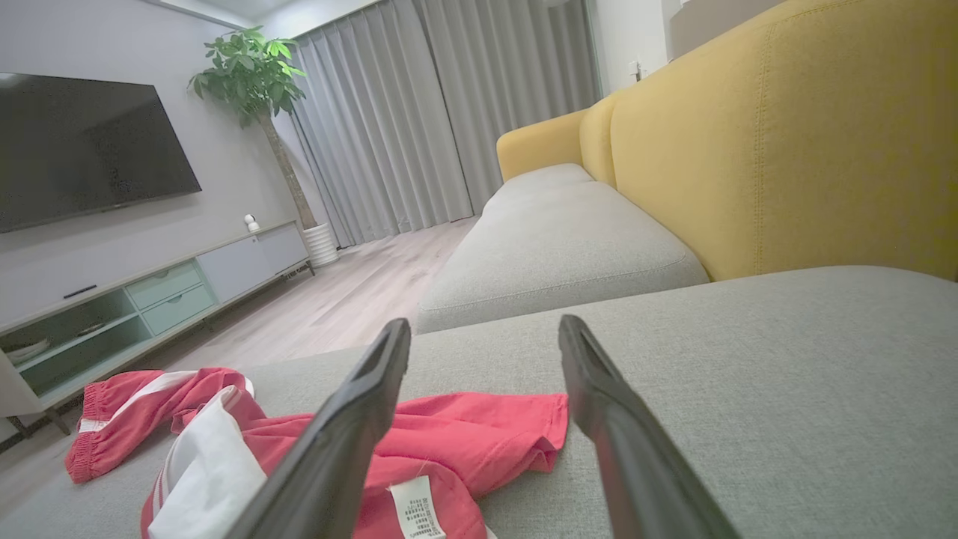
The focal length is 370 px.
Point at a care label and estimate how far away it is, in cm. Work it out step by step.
Location: (417, 509)
Edge pixels: (398, 518), (433, 507)
Size in pixels = √((433 - 398)² + (518 - 507)²) = 37 px
Physical size ≈ 2.1 cm
Distance = focal length × physical size / size in pixels = 370 × 2.1 / 37 = 21.0 cm
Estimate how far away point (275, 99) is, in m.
3.057
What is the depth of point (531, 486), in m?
0.237
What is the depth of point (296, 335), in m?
1.862
